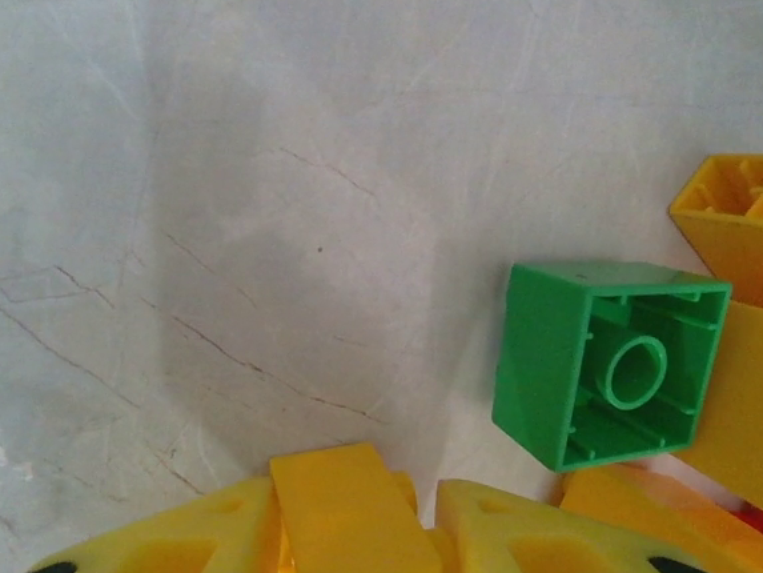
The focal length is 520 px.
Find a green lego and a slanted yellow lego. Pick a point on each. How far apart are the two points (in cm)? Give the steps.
Green lego: at (609, 347), depth ≈ 8.6 cm
Slanted yellow lego: at (645, 501), depth ≈ 10.1 cm
Offset in the image plane ≈ 3.5 cm
Depth offset = 10.1 - 8.6 = 1.5 cm
Total distance = √(offset in the image plane² + depth offset²) = √(3.5² + 1.5²) = 3.8 cm
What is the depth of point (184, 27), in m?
0.071
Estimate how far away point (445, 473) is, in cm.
10.8
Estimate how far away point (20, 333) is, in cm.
7.4
